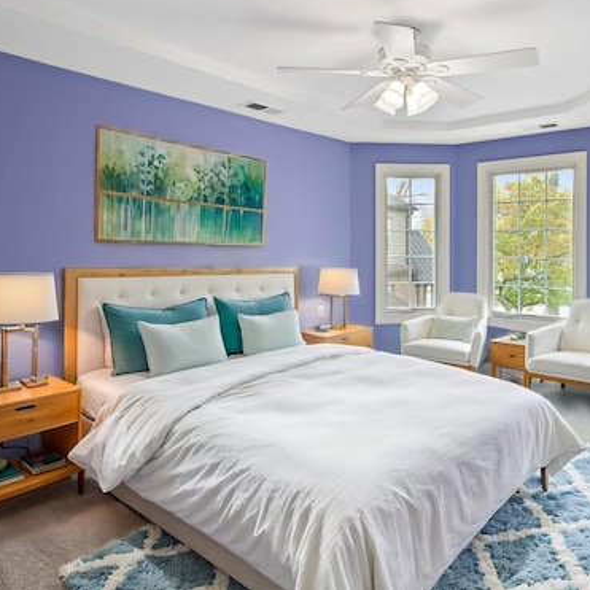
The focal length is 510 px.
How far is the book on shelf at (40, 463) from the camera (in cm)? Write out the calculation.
Edges: (21, 465), (65, 459)
True span ≈ 23.9 cm
Apparent span = √((65 − 21)² + (465 − 459)²) = 44 px
Distance from the camera = focal length × true span / apparent span = 510 × 23.9 / 44 = 277.0 cm
